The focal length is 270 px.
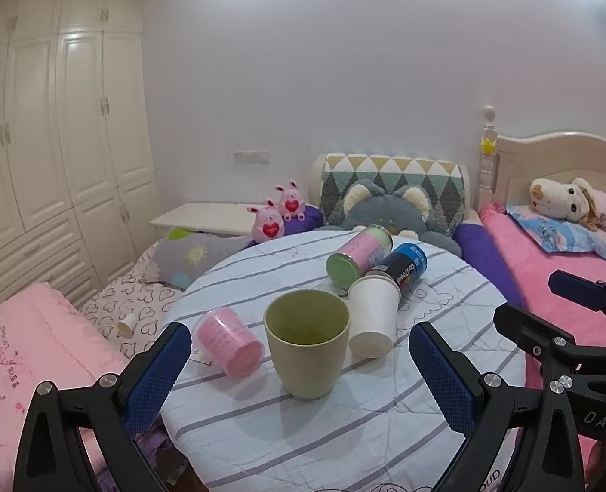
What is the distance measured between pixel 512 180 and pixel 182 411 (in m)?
1.455

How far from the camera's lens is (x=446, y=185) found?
100.6cm

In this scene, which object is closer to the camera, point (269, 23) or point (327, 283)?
point (327, 283)

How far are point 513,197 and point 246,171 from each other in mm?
1503

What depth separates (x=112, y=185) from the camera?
1.487 meters

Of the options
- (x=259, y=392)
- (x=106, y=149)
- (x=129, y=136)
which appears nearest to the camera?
(x=259, y=392)

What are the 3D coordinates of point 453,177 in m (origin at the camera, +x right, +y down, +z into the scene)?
(0.660, -0.301, 1.002)

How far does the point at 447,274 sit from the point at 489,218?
0.838 meters

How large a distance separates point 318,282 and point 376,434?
0.900 ft

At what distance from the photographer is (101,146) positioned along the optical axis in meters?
1.326

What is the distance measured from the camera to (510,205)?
100.1 cm

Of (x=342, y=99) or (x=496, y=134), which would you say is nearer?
(x=496, y=134)

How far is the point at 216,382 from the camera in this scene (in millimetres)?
266

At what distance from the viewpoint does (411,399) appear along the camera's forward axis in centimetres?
22.8

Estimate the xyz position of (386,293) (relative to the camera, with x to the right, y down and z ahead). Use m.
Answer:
(0.103, 0.059, 0.313)

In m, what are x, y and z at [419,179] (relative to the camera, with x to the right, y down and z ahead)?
(0.503, -0.286, 1.048)

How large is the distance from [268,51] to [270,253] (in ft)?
4.037

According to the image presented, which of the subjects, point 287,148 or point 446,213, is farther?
point 287,148

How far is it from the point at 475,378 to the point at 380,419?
0.655ft

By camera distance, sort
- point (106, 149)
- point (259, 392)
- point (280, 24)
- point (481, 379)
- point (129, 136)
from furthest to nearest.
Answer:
point (129, 136)
point (106, 149)
point (280, 24)
point (259, 392)
point (481, 379)

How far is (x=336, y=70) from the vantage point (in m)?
1.090

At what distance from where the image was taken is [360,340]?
0.279 meters

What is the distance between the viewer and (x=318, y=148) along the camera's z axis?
4.331 ft
